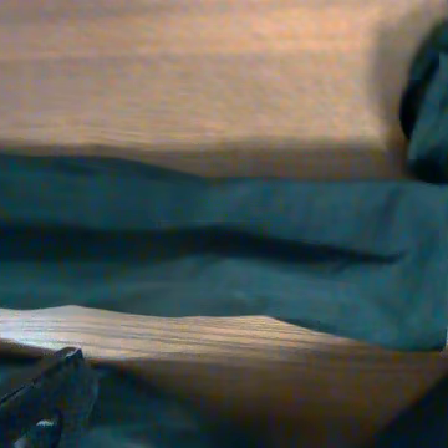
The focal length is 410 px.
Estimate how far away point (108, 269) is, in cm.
33.8
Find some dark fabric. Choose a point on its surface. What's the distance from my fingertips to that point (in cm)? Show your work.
Where the fingertips would meet: pixel (275, 371), depth ≈ 9.5 cm
Dark fabric: pixel (21, 232), depth ≈ 35.0 cm
Forward = object depth − fingertip depth = 35.0 − 9.5 = 25.5 cm
Right of the fingertips ≈ -22.2 cm
Down from the fingertips ≈ -2.7 cm
Total distance = √(forward² + right² + down²) = √(25.5² + (-22.2)² + (-2.7)²) = 33.9 cm
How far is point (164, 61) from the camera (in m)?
0.350
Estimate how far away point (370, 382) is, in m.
0.343
